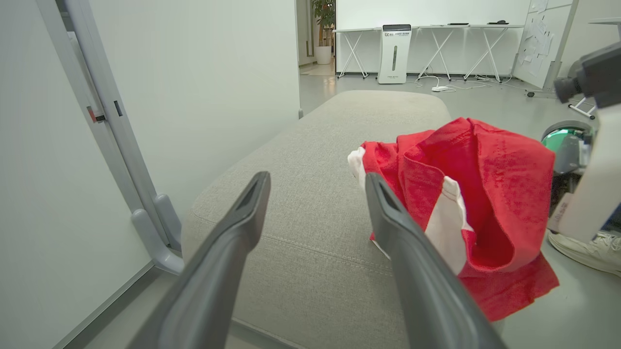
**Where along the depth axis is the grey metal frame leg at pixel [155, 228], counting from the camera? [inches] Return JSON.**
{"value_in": 24.7}

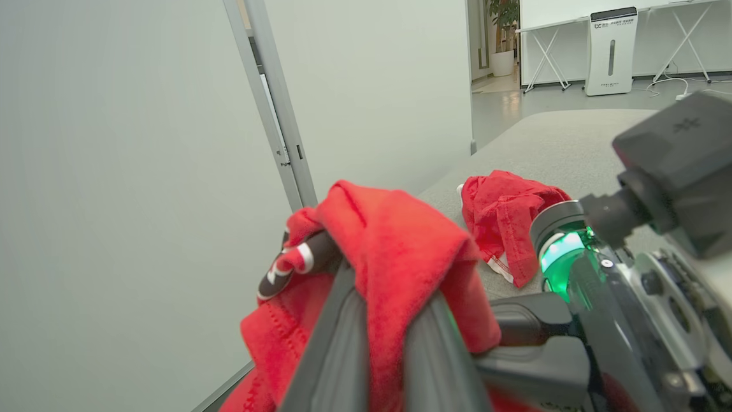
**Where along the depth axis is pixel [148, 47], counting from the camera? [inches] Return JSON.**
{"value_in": 19.7}

